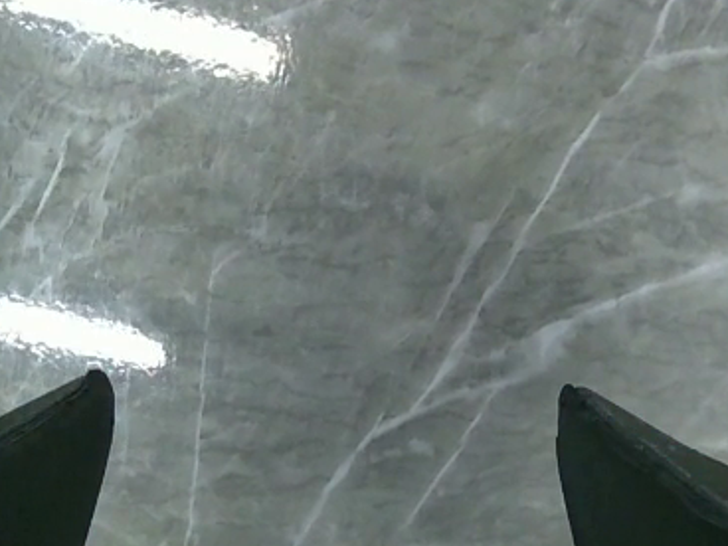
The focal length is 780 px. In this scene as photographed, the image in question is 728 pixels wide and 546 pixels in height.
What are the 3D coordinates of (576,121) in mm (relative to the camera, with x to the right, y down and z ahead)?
(67, -48, 246)

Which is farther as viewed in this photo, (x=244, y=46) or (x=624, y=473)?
(x=244, y=46)

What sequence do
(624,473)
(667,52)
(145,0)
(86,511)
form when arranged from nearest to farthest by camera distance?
(624,473)
(86,511)
(145,0)
(667,52)

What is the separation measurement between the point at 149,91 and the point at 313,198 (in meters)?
0.057

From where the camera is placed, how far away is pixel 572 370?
0.856 feet

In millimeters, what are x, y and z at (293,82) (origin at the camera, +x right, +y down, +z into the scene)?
(-21, -56, 232)

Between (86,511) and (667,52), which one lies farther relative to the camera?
(667,52)

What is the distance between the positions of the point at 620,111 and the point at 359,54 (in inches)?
3.34

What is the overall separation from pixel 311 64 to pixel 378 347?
90mm

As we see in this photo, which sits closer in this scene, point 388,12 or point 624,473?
point 624,473

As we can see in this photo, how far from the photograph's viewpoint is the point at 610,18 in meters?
0.241

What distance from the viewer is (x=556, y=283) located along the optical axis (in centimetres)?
25.5

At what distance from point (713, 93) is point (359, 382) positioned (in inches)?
5.80

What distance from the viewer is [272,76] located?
0.231 meters

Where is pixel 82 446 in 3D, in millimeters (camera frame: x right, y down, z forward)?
(-49, 30, 133)

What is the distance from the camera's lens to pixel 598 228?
0.253m

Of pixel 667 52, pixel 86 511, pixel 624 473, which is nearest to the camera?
pixel 624 473

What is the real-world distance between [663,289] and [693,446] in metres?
0.060

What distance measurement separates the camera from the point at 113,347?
9.40 inches

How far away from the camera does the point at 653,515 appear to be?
0.323ft

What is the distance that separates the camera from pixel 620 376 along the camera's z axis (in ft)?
0.866

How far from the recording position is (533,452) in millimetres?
265

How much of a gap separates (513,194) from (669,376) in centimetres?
8.7
